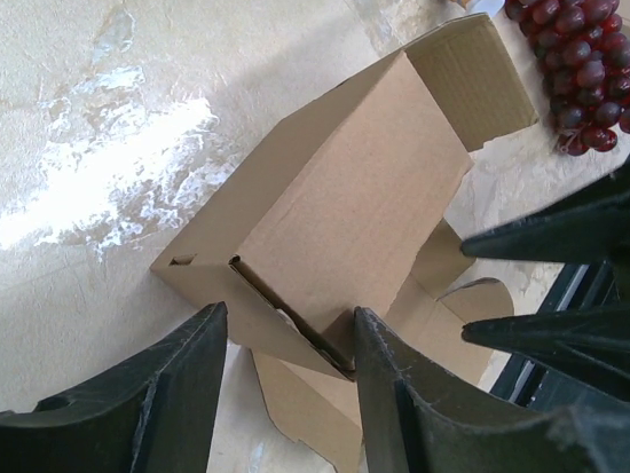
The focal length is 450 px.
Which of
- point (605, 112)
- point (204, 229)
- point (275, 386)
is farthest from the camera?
point (605, 112)

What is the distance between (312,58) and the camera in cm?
27.1

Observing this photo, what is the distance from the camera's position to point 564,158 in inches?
16.42

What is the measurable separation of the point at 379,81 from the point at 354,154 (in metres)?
0.031

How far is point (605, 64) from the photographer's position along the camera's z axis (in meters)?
0.363

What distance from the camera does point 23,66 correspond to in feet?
0.620

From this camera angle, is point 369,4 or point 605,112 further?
point 605,112

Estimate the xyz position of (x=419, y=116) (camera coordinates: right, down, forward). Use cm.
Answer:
(4.1, -4.7, 17.3)

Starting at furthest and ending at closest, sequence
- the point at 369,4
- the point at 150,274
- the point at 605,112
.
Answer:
the point at 605,112, the point at 369,4, the point at 150,274

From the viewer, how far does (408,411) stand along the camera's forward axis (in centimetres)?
7.1

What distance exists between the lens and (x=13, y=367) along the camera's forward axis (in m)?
0.179

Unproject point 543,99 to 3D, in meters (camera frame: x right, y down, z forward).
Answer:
(0.208, -0.125, 0.405)

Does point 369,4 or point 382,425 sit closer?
point 382,425

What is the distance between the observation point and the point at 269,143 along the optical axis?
0.728 feet

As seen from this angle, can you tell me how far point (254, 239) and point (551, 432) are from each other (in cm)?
10.3

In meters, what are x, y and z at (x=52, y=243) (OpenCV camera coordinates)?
(-0.113, 0.003, 0.190)

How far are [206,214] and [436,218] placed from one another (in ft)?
0.329

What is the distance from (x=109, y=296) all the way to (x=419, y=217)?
140mm

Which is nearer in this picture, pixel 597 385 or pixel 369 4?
pixel 597 385

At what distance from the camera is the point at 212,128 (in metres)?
0.233

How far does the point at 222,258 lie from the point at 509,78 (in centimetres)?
13.4

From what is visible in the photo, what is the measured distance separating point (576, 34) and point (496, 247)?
259 mm

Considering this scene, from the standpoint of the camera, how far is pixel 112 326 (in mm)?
200
